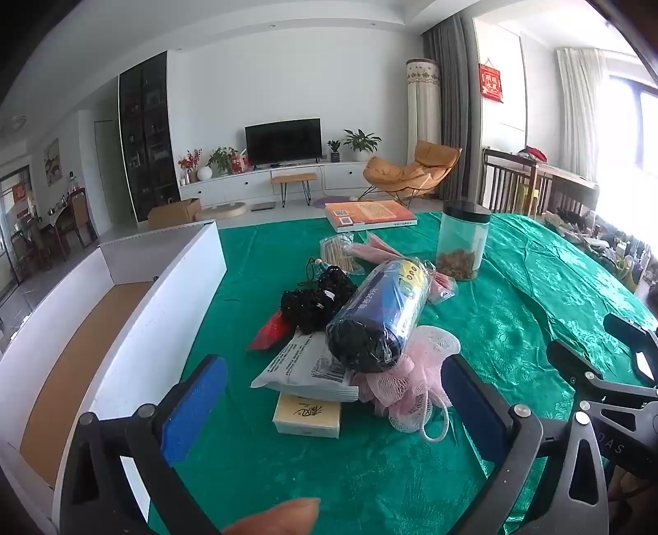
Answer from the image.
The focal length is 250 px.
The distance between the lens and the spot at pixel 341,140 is 9 ft.
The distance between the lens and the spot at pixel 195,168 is 8 ft.
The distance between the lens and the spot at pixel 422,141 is 7 ft.
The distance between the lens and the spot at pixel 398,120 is 8 ft.
